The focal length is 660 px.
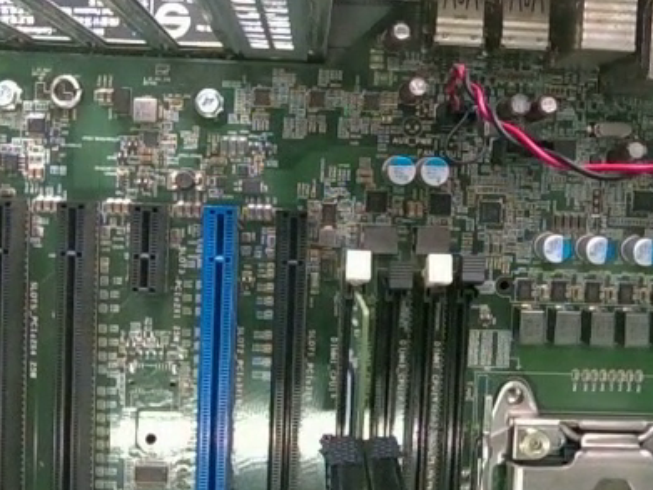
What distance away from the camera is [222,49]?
18.3 centimetres

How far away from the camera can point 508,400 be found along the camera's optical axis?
0.199 m

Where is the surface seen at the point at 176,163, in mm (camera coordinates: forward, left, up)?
(191, 44, 24)

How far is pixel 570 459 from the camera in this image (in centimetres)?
19.5

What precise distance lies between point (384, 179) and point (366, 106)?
0.073ft

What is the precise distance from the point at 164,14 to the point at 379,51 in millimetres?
68

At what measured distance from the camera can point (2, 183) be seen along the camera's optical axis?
19.0 cm

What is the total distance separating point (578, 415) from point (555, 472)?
0.018 metres

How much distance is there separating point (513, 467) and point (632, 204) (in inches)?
3.35

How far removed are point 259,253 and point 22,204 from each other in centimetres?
6.9

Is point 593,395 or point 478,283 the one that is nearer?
point 478,283

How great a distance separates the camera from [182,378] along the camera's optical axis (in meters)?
0.196

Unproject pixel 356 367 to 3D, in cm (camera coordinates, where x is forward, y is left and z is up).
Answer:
(19.4, -0.9, -3.5)

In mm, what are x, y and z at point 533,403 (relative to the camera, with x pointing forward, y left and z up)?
(198, -62, -47)

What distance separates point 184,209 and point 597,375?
0.133 meters

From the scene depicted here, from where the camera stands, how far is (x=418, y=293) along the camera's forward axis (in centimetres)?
19.3

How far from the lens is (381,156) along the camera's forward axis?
7.58 inches

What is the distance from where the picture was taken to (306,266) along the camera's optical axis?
19.4 cm

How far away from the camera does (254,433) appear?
198mm
